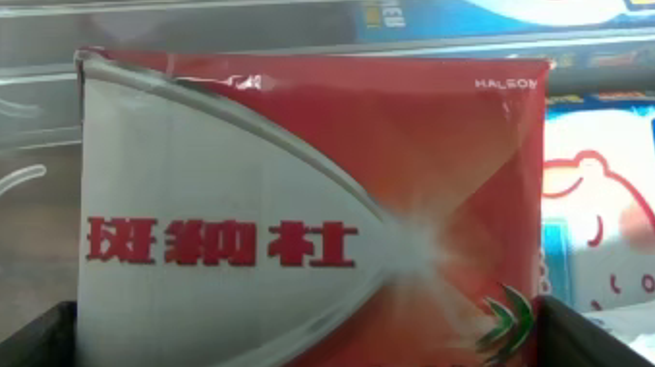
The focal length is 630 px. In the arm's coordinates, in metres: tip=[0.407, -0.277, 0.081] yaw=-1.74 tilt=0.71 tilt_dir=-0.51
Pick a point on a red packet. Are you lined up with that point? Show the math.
Red packet: at (310, 242)
Where the gripper would land if lowered vertically: (288, 331)
Error right in the picture ≈ -0.002 m
Error up in the picture ≈ 0.014 m
Picture right, in the arm's axes = (cos(yaw), sin(yaw)) = (cos(-1.74), sin(-1.74)) = (-0.168, -0.986)
Picture up, in the arm's axes = (-sin(yaw), cos(yaw)) = (0.986, -0.168)
Move = error right × picture right + error up × picture up = -0.002 × (-0.168, -0.986) + 0.014 × (0.986, -0.168) = (0.014, 0.000) m
Goal = tip + move = (0.407, -0.277) + (0.014, 0.000) = (0.421, -0.277) m
Length of the move = √(0.014² + 0.000²) = 0.014 m
Lined up (within 0.02 m)? 0.014 < 0.02, so yes
